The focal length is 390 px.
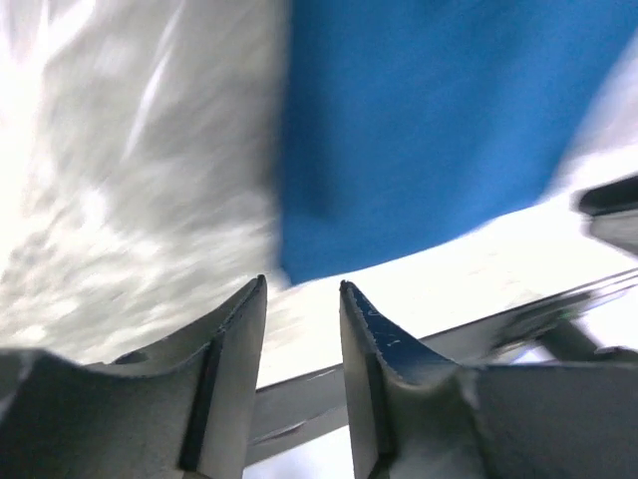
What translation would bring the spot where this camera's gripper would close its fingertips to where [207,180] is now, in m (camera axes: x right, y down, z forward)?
(-0.037, -0.042, 0.005)

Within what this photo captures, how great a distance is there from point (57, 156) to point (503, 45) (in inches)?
7.21

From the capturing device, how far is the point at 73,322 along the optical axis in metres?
0.168

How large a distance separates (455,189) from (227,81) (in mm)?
143

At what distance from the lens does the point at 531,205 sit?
0.286 metres

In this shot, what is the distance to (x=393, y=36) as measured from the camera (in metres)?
0.145

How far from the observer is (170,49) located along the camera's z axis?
11.9cm

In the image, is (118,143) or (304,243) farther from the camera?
(304,243)

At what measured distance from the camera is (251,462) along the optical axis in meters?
0.356

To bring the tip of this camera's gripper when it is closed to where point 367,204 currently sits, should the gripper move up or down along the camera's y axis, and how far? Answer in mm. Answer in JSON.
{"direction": "up", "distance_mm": 37}

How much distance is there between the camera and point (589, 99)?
9.16 inches

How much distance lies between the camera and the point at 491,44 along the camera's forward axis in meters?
0.169

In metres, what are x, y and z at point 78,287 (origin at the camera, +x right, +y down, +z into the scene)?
(-0.098, 0.019, 0.158)

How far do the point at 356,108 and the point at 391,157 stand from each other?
35 mm

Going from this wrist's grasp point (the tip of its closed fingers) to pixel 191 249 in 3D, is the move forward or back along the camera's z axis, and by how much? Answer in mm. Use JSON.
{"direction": "forward", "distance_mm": 23}

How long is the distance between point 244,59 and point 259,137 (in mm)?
30

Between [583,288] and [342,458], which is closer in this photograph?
[342,458]

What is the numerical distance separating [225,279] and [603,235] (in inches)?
7.89

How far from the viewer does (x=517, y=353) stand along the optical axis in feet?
1.741

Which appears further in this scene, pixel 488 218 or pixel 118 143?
pixel 488 218

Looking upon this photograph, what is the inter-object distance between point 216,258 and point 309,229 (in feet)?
0.154

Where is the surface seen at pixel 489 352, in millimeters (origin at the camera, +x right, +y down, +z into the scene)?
(218, 140, 491)

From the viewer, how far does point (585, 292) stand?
537 mm

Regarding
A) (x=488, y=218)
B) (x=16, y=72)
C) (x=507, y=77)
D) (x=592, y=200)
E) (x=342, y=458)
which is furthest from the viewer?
(x=342, y=458)

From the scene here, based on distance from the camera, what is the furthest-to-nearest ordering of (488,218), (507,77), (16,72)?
(488,218)
(507,77)
(16,72)

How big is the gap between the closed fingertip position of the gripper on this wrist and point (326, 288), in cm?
9.3

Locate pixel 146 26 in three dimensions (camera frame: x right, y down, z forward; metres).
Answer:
(-0.050, -0.063, 0.112)
